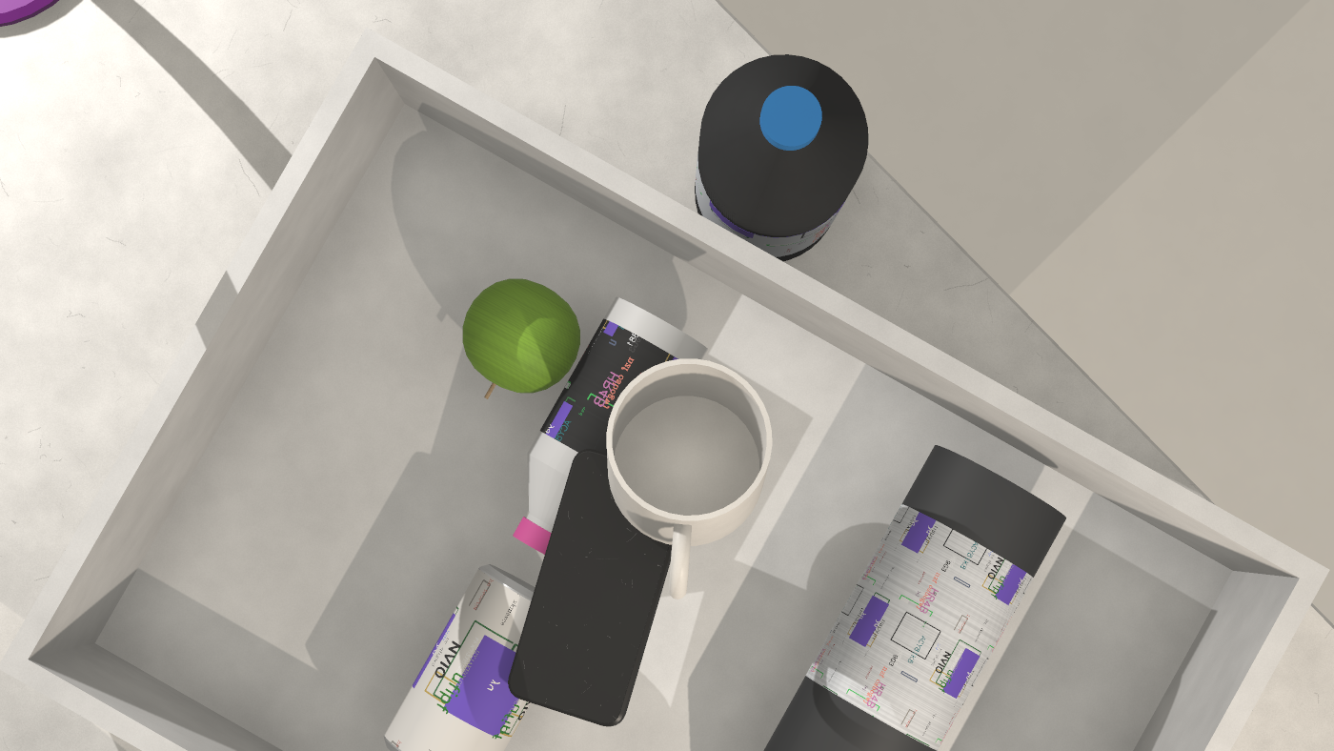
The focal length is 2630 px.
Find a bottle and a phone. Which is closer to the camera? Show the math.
Bottle: pixel (779, 152), depth ~ 131.4 cm
Phone: pixel (590, 603), depth ~ 150.4 cm
Depths: 131.4 < 150.4
Answer: bottle
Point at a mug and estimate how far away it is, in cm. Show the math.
Pixel: (687, 456)
Opposite edges: (630, 522), (744, 380)
Size in pixels = sqrt((744 - 630)**2 + (522 - 380)**2) = 182 px
Physical size ~ 10.3 cm
Depth = focal length * physical size / size in pixels = 2630 * 10.3 / 182 = 148.8 cm
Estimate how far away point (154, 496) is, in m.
1.51
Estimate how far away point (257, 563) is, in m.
1.59
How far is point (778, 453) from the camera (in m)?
1.59
